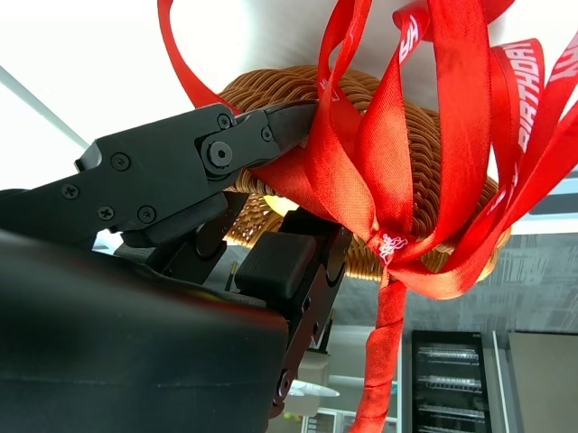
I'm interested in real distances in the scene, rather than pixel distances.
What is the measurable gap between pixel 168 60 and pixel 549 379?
342.9cm

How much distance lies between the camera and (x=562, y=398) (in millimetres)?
2591

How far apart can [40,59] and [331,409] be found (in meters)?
3.80

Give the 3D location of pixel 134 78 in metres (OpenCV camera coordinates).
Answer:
(-0.112, -0.101, 0.252)

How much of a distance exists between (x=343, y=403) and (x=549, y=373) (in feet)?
5.73

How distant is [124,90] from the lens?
0.26 metres

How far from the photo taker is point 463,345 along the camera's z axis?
3030mm

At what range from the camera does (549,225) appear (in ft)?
1.10

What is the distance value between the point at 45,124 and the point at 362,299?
2.79 m

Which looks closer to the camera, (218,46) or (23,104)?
(218,46)

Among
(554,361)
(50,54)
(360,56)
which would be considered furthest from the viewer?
(554,361)

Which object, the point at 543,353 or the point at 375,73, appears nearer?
the point at 375,73

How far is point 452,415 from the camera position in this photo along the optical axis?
113.66 inches

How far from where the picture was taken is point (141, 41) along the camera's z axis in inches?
8.89

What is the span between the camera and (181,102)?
0.27m

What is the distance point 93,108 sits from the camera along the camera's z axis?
284 mm

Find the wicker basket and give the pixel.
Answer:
(425,180)

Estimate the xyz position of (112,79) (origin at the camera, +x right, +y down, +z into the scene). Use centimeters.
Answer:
(-13.0, -10.1, 25.6)
